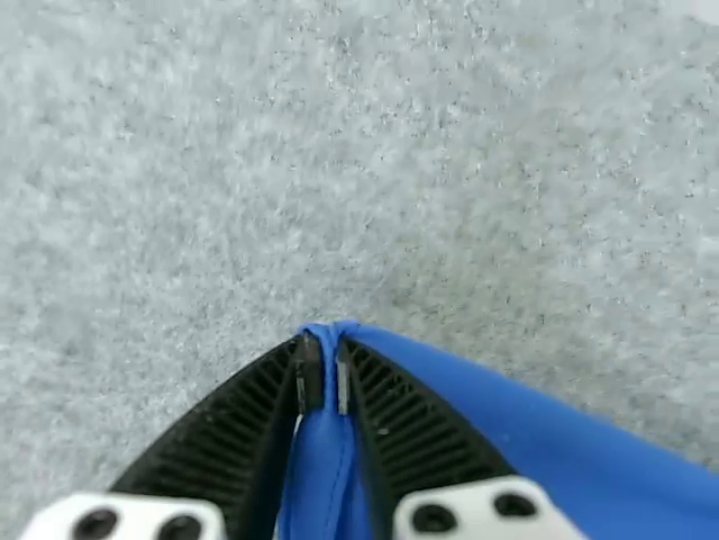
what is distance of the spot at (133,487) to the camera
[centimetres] 8.0 centimeters.
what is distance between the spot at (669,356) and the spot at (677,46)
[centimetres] 13.7 centimeters.
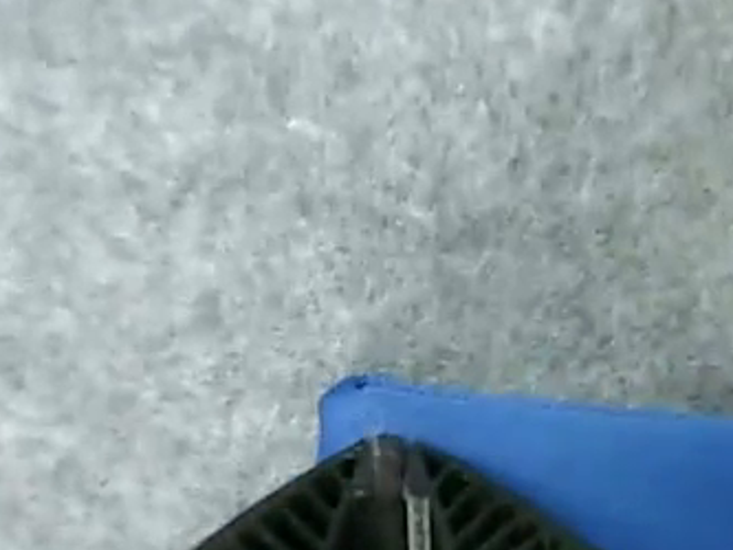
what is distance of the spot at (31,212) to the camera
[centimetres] 13.3 centimeters.
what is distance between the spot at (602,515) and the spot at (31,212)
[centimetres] 8.5 centimeters.
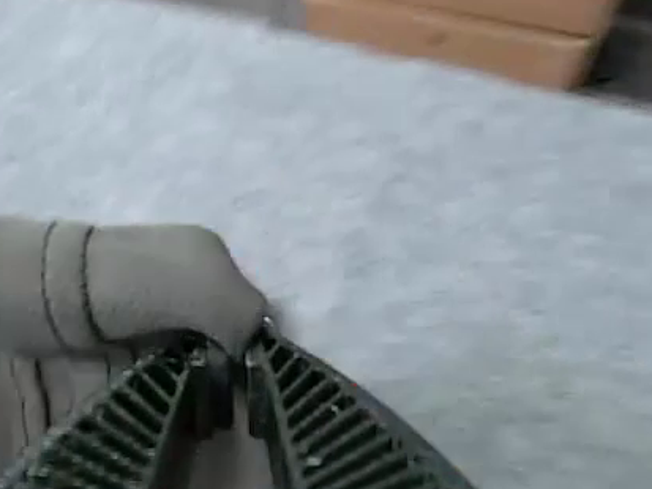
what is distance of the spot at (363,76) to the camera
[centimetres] 55.1 centimeters.
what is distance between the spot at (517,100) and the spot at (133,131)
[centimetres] 28.4 centimeters.
